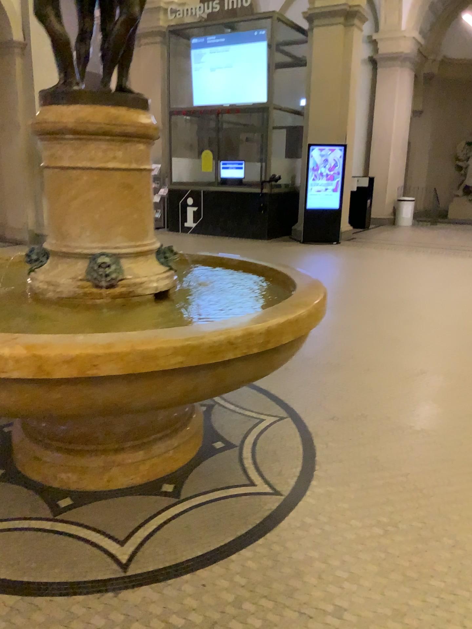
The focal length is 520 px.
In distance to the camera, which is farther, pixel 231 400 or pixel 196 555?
pixel 231 400

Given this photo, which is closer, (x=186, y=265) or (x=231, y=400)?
(x=186, y=265)

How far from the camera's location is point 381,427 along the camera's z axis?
8.76 feet

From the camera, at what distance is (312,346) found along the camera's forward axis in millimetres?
3852

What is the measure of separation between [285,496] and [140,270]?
3.54 ft

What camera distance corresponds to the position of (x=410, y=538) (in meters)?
1.86

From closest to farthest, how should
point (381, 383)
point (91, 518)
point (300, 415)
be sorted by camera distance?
1. point (91, 518)
2. point (300, 415)
3. point (381, 383)

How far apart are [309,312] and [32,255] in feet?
5.52

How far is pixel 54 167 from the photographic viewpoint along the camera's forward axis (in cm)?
206

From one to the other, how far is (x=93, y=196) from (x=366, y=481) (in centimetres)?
162

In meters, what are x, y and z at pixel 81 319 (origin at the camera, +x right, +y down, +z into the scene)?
(-0.60, 0.05, 2.04)

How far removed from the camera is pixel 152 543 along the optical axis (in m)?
1.79

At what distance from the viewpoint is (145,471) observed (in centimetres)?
215

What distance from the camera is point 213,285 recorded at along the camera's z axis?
2.44 m

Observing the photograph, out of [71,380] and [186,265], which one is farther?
[186,265]

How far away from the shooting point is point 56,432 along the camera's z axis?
7.13ft

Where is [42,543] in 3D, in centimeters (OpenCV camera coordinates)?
(-66, 80, 178)

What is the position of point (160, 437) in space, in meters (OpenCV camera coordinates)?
(-0.32, 0.56, 2.24)

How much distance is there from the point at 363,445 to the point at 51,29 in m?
2.22

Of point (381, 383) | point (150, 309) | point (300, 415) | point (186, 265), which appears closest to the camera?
point (150, 309)

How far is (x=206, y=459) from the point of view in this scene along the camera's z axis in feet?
7.68

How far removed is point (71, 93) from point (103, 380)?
1.19 metres

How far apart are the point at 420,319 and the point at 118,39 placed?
3.47 metres
